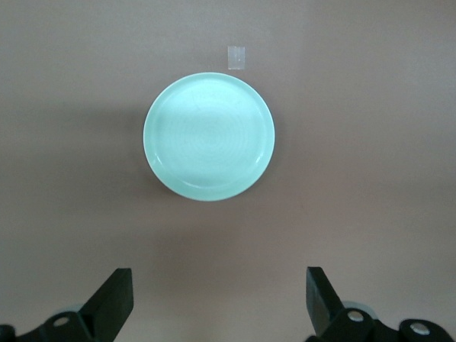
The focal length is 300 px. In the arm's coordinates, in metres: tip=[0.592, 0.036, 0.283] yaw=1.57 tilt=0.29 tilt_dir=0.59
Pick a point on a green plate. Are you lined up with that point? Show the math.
Green plate: at (209, 127)
Spot straight below the gripper: (198, 142)
Gap right in the image ≈ 0.017 m
Gap up in the image ≈ 0.020 m
Image right, in the arm's axes = (cos(yaw), sin(yaw)) = (cos(1.57), sin(1.57)) = (0.001, 1.000)
Image up, in the arm's axes = (-sin(yaw), cos(yaw)) = (-1.000, 0.001)
Move = gap right × image right + gap up × image up = 0.017 × (0.001, 1.000) + 0.020 × (-1.000, 0.001) = (-0.020, 0.017) m
Goal = tip + move = (0.592, 0.036) + (-0.020, 0.017) = (0.572, 0.053) m
Length of the move = √((-0.020)² + 0.017²) = 0.026 m
Lined up (within 0.02 m)? 0.026 ≥ 0.02, so no
